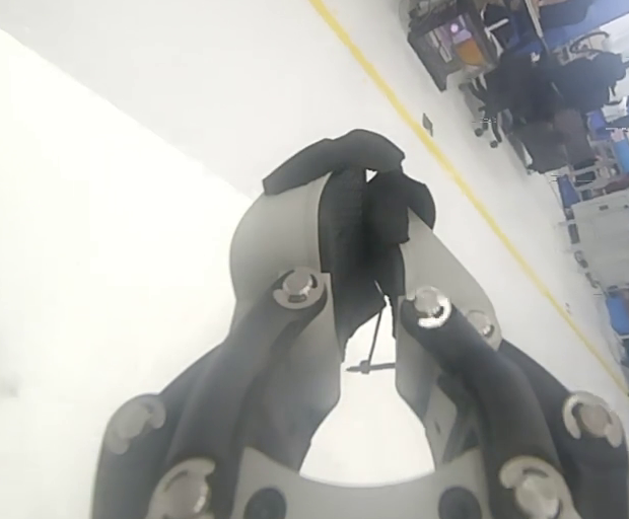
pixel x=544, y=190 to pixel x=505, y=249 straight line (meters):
2.3
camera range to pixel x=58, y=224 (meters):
0.3
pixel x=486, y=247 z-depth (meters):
2.9
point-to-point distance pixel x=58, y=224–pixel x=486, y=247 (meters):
2.9
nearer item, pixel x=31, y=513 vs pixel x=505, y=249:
pixel x=31, y=513
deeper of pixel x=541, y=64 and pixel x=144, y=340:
pixel x=541, y=64
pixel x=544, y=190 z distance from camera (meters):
5.0
